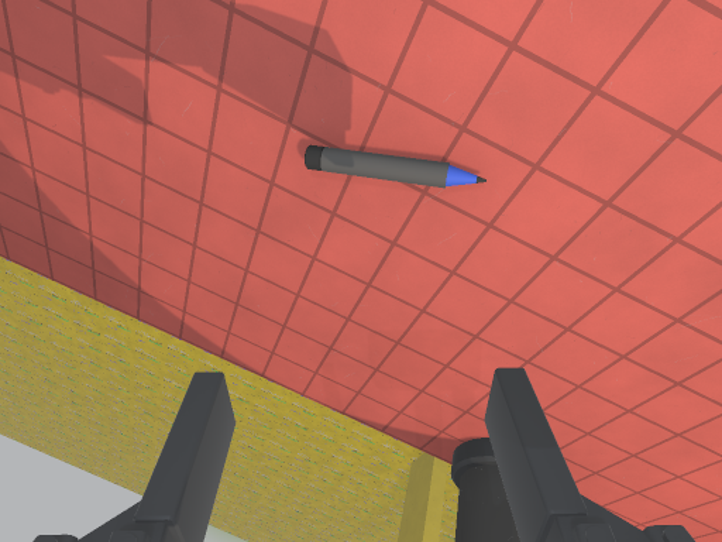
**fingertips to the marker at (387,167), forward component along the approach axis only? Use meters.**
0.130

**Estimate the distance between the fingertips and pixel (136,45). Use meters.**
0.220

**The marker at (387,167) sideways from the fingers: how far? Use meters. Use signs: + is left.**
-0.015

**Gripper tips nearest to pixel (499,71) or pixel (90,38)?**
pixel (499,71)

